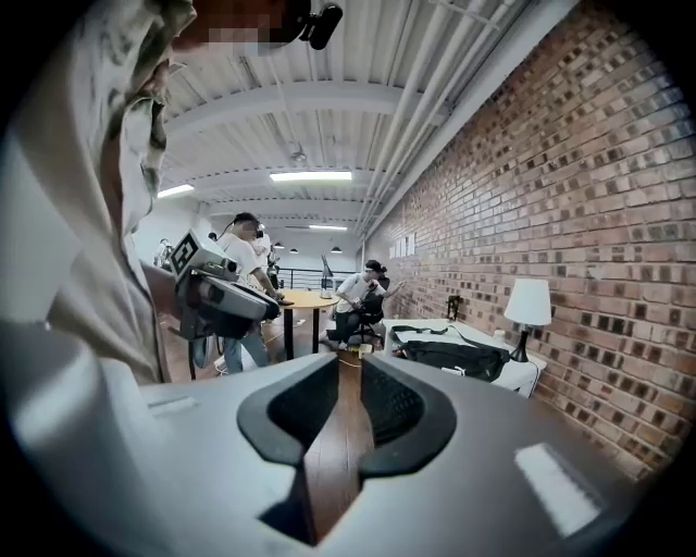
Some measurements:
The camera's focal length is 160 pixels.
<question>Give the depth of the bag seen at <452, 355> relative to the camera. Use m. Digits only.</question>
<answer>0.54</answer>
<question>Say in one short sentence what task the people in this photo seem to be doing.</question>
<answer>People seem to be trying out or demonstrating hand-held gripper devices in a shared workspace.</answer>
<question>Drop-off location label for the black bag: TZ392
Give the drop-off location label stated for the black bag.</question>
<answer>TZ392</answer>
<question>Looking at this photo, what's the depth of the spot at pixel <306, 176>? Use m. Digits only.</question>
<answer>2.09</answer>
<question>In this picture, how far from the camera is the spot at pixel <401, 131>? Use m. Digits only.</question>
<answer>1.60</answer>
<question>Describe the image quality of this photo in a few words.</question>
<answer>Wide fisheye view with dark corners, slightly soft.</answer>
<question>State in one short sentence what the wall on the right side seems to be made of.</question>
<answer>The wall on the right seems to be made of bricks.</answer>
